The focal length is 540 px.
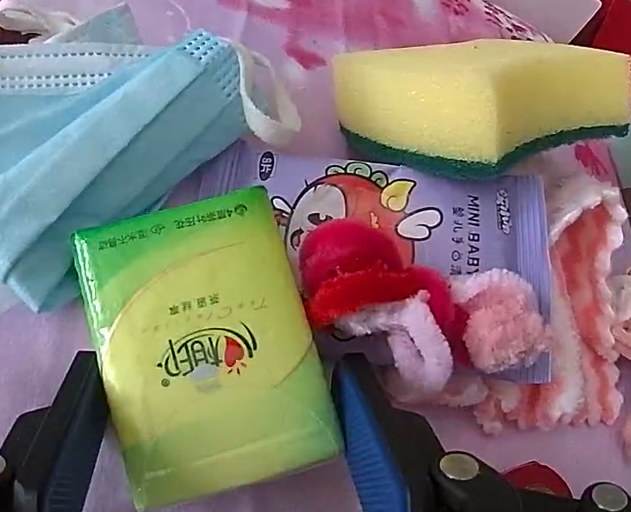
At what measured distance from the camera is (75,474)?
0.266 feet

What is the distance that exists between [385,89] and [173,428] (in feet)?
0.355

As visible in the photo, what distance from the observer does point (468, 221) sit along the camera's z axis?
0.480 ft

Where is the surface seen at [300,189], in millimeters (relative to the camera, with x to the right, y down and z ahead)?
(-4, -18, 144)

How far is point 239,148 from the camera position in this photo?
0.149m

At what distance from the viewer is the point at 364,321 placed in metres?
0.119

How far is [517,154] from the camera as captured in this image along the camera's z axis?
0.478 feet

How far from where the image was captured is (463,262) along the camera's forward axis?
0.143 metres

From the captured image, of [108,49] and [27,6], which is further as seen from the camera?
[27,6]

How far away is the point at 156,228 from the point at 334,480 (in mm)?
80

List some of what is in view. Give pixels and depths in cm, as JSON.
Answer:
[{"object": "green tissue pack", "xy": [206, 341], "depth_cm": 10.7}, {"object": "blue face mask", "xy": [63, 145], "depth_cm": 11.2}]

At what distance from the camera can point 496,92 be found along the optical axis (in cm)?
13.2

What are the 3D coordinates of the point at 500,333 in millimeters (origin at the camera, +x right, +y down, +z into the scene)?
(45, 18, 121)

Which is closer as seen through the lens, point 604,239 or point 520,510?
point 520,510

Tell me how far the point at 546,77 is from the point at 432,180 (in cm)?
5.0

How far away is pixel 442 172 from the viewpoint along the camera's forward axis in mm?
147

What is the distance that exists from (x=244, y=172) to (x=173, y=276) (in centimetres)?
4.7

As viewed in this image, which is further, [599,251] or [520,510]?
[599,251]
